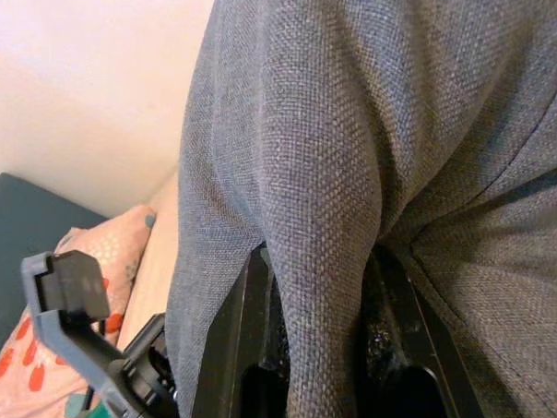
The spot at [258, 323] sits 6.6 cm from the camera.
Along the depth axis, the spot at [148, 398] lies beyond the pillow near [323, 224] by 10.6 cm.
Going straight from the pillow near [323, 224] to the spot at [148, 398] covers 14.9 cm.
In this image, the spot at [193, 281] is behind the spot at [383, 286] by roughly 5.8 cm.
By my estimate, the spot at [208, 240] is 12.3 cm from the camera.
